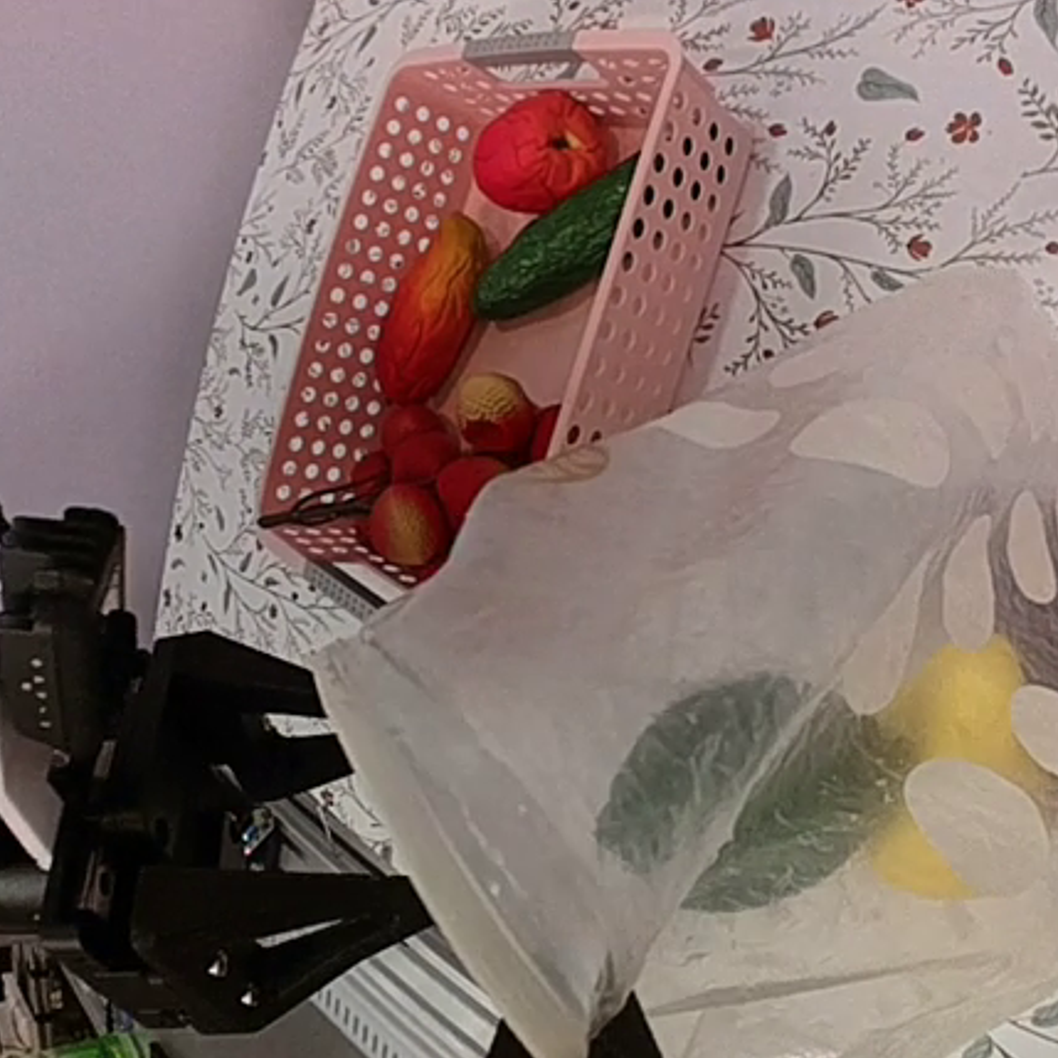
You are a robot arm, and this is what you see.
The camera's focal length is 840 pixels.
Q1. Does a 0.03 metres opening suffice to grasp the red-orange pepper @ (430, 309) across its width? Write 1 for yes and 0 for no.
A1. 0

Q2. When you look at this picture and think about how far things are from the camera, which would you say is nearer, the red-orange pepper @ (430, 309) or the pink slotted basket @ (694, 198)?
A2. The pink slotted basket is closer to the camera.

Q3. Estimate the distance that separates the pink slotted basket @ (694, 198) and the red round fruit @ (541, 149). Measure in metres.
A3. They're about 0.088 metres apart.

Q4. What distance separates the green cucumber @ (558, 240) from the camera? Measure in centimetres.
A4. Close to 39.0 centimetres.

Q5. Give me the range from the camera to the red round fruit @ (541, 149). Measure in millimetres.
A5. 382 millimetres or so.

